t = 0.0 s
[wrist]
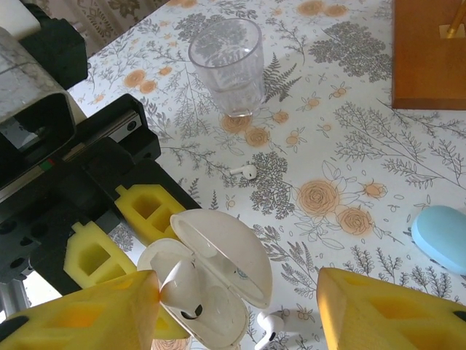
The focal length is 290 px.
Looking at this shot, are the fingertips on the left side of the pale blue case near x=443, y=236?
Yes.
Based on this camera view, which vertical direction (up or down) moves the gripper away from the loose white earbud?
Up.
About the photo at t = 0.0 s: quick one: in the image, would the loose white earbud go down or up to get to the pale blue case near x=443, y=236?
Up.
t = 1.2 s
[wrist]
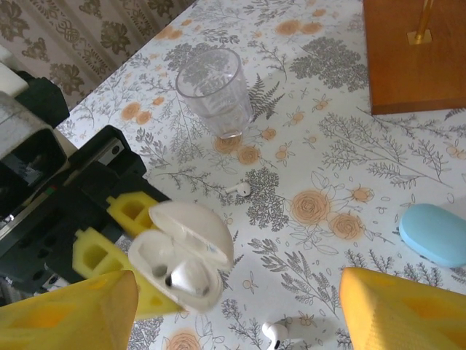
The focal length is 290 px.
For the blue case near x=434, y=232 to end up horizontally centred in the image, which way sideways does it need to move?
Left.
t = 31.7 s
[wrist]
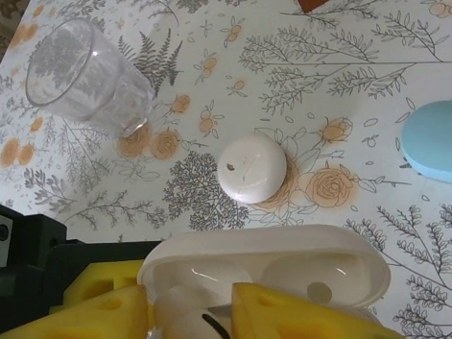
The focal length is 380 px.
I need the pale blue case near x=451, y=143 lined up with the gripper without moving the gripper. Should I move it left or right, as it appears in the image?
Left.
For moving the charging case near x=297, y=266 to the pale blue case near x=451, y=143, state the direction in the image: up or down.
Up.
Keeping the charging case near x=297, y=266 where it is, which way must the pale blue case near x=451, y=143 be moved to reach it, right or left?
Left.
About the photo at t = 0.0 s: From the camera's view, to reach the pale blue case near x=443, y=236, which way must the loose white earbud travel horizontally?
Right.
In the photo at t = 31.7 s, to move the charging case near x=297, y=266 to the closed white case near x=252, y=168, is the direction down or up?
Up.
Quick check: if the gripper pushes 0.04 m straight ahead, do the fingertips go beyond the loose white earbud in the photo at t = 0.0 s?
No.
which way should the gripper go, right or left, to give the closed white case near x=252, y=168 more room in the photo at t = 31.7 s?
Left.
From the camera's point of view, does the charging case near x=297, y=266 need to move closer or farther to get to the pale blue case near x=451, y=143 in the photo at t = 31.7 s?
Farther.
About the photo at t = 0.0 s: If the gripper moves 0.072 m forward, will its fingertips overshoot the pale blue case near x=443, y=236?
No.
